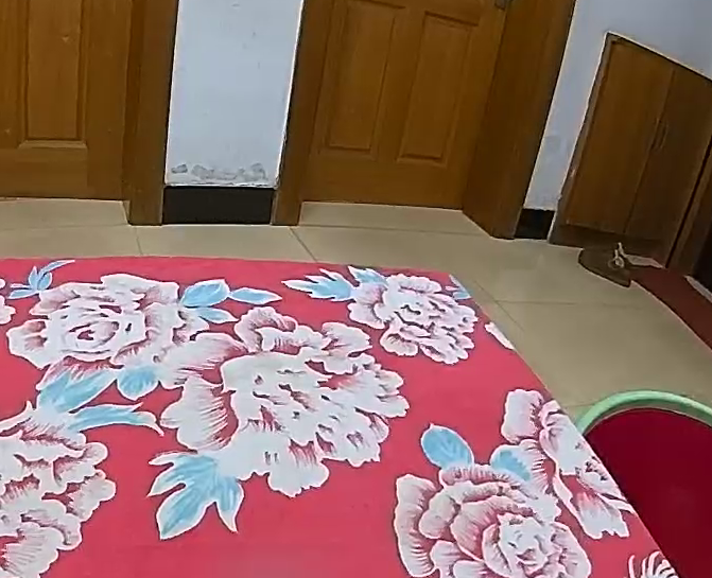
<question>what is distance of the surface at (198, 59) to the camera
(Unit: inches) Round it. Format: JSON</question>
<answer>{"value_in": 69}</answer>
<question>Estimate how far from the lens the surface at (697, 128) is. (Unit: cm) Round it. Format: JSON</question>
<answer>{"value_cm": 255}</answer>
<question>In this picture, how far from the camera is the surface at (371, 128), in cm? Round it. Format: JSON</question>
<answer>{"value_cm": 234}</answer>
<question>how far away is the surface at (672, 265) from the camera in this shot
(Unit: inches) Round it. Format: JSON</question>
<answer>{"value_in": 111}</answer>
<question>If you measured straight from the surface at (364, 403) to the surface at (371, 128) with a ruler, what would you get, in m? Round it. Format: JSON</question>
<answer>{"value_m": 2.05}</answer>
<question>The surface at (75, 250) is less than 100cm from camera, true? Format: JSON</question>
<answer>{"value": false}</answer>
